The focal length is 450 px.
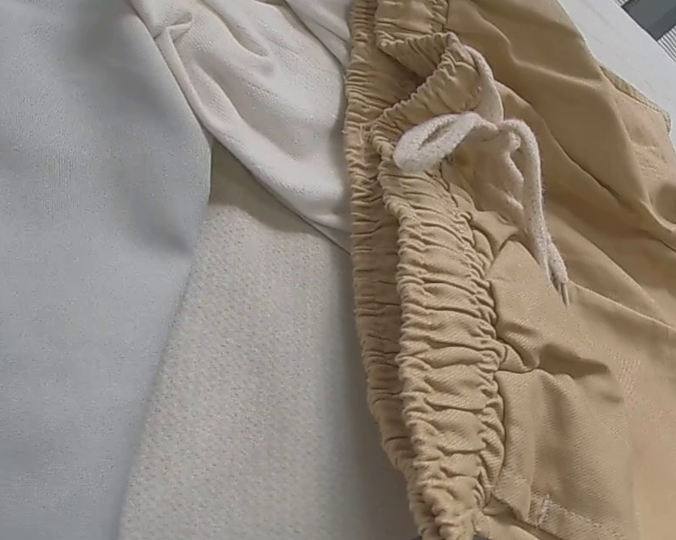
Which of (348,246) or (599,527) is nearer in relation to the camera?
(599,527)

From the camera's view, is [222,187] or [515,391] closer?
[515,391]

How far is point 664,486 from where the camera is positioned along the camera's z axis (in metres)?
0.14

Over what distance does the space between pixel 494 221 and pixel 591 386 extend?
5.7 cm

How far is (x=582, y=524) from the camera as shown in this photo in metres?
0.09

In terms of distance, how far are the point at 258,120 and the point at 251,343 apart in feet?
0.21

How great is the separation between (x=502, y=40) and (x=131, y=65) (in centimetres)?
13.2

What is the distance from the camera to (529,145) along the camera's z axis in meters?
0.14

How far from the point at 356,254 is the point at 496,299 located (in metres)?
0.04

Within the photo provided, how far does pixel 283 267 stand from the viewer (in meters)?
0.13

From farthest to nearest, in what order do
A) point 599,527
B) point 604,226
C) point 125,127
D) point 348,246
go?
1. point 604,226
2. point 348,246
3. point 125,127
4. point 599,527

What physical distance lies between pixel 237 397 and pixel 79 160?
0.07m

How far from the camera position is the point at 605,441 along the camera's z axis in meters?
0.10

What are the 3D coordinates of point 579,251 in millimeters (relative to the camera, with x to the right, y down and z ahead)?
(106, -10, 178)

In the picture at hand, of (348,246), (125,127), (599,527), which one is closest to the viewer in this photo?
(599,527)

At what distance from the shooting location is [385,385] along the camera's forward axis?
0.342ft

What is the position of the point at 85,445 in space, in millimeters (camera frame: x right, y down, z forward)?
(-52, 33, 81)

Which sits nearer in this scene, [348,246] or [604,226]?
[348,246]

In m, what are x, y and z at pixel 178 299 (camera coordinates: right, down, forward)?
(-0.040, 0.007, 0.110)

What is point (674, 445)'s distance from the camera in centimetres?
16.0

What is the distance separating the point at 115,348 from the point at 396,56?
12.6cm

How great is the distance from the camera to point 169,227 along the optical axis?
114mm

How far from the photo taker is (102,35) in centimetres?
10.9
